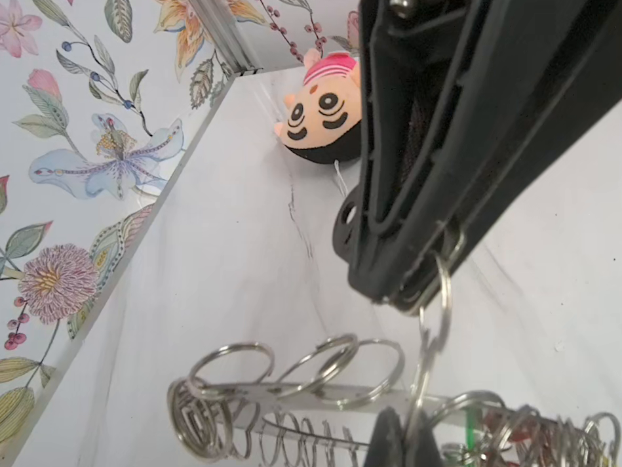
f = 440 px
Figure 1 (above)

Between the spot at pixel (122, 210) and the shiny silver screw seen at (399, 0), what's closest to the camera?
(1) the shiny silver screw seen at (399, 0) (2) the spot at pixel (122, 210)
1
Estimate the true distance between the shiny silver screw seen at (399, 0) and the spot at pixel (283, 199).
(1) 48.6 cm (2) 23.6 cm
1
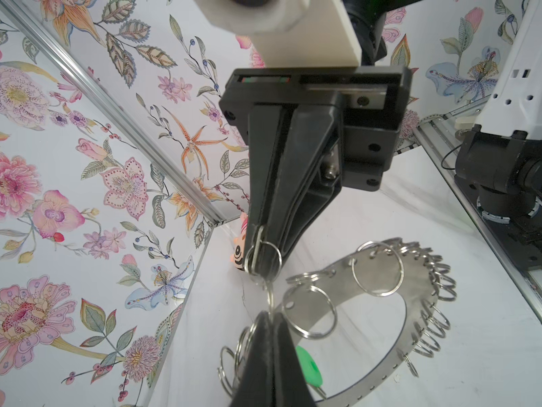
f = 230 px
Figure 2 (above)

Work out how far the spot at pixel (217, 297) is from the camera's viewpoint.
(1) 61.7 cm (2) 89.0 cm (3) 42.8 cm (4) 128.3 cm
1
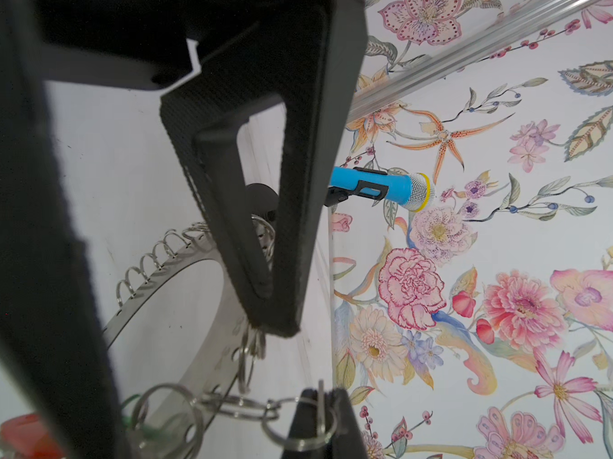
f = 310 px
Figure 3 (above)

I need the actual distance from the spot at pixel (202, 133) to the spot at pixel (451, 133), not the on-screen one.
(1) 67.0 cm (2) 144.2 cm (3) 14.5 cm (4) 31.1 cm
1
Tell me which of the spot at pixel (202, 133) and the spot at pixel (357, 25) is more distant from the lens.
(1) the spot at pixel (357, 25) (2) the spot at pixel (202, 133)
2
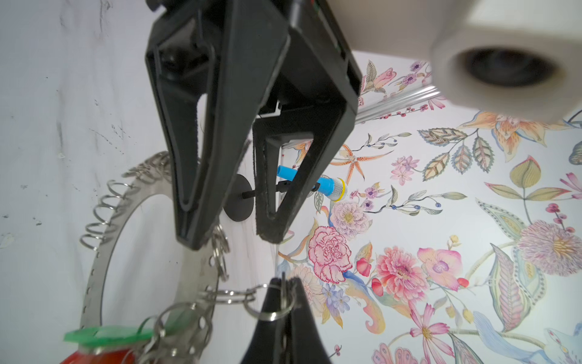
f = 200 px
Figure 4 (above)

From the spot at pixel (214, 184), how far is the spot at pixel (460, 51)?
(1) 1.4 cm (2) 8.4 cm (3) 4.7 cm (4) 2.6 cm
2
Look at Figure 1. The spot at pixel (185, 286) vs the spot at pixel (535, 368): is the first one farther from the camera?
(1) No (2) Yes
2
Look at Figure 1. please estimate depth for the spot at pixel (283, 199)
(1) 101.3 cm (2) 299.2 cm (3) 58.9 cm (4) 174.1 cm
3
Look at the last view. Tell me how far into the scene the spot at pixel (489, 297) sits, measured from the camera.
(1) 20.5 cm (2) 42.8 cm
2
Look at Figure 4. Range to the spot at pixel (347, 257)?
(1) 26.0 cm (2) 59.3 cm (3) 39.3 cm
2
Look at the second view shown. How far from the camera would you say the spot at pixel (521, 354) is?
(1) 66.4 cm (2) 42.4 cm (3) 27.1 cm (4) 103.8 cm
3
